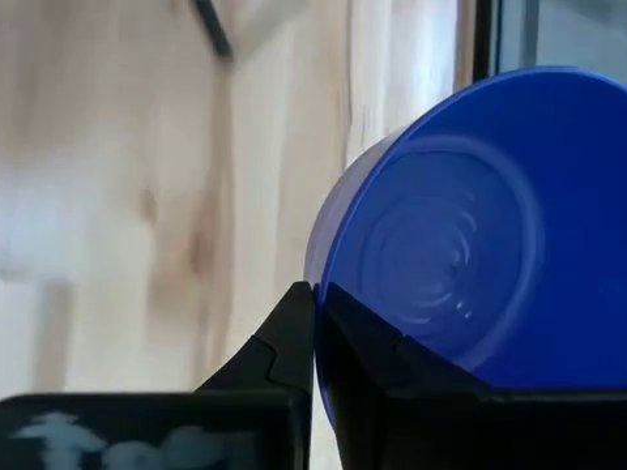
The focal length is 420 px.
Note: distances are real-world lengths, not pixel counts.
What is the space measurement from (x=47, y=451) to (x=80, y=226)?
254 millimetres

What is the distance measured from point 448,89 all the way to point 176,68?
0.243 metres

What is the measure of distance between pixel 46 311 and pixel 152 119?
13.8 centimetres

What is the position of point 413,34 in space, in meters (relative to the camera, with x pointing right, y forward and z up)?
(0.087, 0.378, 0.176)

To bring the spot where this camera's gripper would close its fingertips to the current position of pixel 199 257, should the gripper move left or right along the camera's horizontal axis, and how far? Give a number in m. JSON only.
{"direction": "left", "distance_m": 0.081}

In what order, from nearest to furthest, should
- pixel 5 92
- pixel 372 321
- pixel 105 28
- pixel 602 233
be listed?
pixel 372 321 → pixel 602 233 → pixel 5 92 → pixel 105 28

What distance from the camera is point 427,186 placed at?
15.0cm

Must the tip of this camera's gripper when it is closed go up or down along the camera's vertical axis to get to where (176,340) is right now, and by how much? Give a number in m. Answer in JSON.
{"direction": "down", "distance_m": 0.051}

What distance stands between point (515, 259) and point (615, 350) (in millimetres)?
43

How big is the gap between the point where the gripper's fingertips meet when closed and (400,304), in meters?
0.055

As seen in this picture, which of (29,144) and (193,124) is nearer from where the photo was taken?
(29,144)

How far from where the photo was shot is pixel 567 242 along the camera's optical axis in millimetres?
159

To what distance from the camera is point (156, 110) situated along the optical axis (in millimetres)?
277

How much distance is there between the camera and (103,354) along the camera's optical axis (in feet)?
0.842

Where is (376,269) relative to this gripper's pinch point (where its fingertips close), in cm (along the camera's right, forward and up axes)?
(1.9, 4.1, 0.7)

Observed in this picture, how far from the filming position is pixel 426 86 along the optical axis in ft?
1.253

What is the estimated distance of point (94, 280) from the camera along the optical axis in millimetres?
256

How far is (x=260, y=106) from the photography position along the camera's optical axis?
31.1cm

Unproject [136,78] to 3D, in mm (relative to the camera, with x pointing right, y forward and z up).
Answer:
(-117, 272, 103)

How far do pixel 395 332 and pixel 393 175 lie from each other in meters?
0.078

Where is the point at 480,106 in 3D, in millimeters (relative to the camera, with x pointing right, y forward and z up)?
(50, 131, 39)

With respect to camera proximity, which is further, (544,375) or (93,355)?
(93,355)

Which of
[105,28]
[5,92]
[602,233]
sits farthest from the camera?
[105,28]

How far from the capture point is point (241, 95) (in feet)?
0.999

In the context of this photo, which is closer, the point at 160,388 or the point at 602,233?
the point at 602,233

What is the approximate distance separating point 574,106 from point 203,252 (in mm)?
226

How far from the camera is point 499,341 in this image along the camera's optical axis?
167 millimetres
